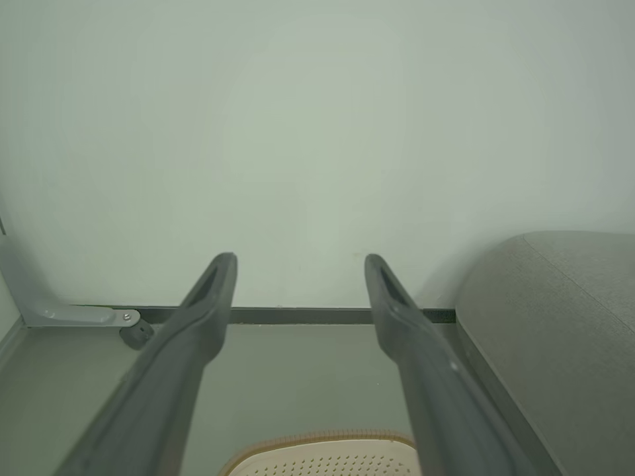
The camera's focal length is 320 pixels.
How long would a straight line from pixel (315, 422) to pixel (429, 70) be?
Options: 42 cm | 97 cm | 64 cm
64 cm
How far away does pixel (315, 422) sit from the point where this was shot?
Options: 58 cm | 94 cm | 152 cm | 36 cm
58 cm
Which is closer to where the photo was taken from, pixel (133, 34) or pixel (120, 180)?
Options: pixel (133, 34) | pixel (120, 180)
pixel (133, 34)
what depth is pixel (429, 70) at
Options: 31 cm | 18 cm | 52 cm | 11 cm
52 cm
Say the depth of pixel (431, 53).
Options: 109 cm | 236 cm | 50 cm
50 cm
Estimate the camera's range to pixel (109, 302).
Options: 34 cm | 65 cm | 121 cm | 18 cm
65 cm
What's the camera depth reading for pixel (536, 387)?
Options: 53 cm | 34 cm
53 cm
